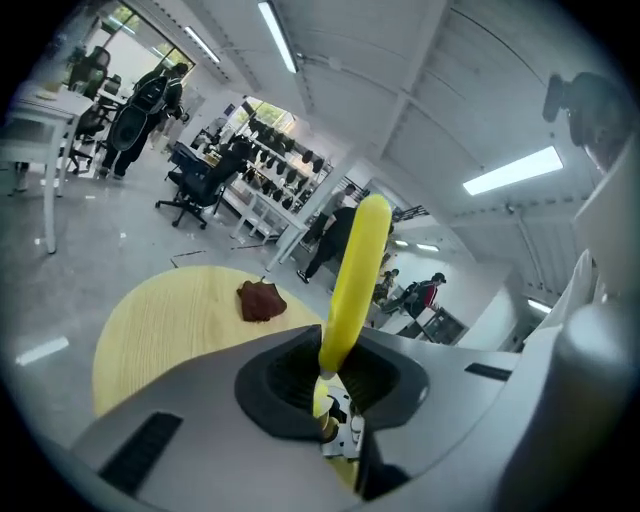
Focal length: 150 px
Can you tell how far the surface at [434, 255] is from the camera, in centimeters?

The camera is 394.4 centimeters from the surface at [434, 255].

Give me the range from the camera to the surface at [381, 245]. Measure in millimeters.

Close to 67 millimeters.

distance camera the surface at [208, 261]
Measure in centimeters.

Somewhere near 133.9 centimeters.

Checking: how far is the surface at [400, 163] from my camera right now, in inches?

Approximately 101.6 inches.

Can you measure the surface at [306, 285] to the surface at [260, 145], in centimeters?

Approximately 282.6 centimeters.

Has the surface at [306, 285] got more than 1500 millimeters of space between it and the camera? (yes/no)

Yes

